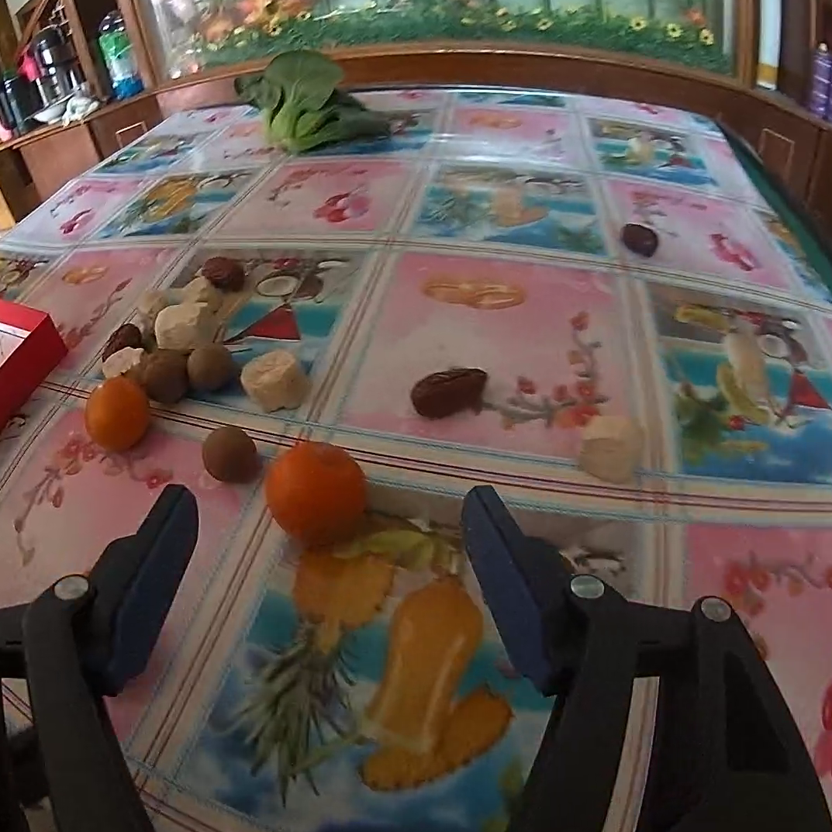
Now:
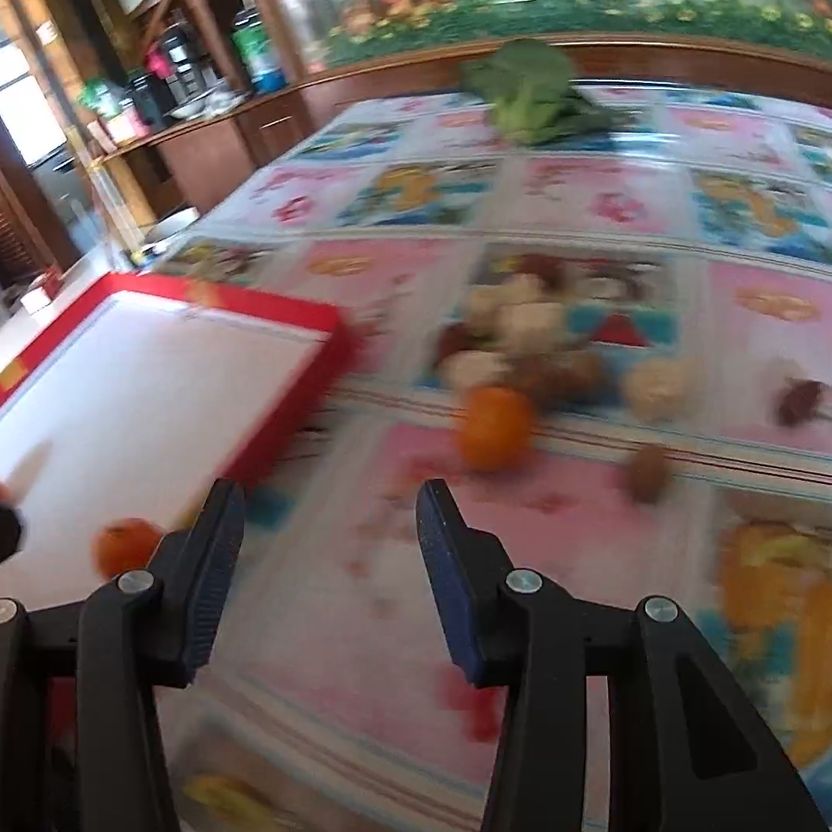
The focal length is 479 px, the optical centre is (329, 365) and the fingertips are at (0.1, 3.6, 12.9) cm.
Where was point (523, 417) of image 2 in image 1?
[130, 404]
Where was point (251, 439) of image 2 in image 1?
out of view
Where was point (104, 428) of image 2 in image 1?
out of view
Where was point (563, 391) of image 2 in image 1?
[192, 381]
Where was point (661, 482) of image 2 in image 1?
[249, 464]
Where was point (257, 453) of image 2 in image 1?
out of view
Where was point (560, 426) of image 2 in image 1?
[186, 411]
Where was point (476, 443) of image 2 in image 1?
[88, 423]
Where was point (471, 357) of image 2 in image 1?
[122, 353]
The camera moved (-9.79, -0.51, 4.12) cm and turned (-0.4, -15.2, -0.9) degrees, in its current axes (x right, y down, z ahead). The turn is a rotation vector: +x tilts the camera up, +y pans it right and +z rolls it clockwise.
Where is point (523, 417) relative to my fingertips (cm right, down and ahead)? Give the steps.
Match in image 1: (130, 404)
Lens distortion: too large to triangulate
Estimated depth: about 15.5 cm
Right of the camera: about 6.7 cm
Down from the camera: about 1.8 cm
From the fingertips = (right, down, depth) - fingertips = (6.7, 1.8, 15.5) - (0.1, 3.6, 12.9) = (6.6, -1.8, 2.6) cm
Between the fingers? no
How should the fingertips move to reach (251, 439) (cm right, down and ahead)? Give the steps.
Match in image 1: out of view, so can't triangulate
Estimated depth: about 18.3 cm
Right of the camera = (x - centre x) * depth / focal length = (251 - 329) * 18.3 / 479 = -3.0 cm
Down from the camera = (y - centre y) * depth / focal length = (439 - 365) * 18.3 / 479 = 2.8 cm
From the fingertips = (right, down, depth) - fingertips = (-3.0, 2.8, 18.3) - (0.1, 3.6, 12.9) = (-3.1, -0.8, 5.4) cm
Between the fingers? no
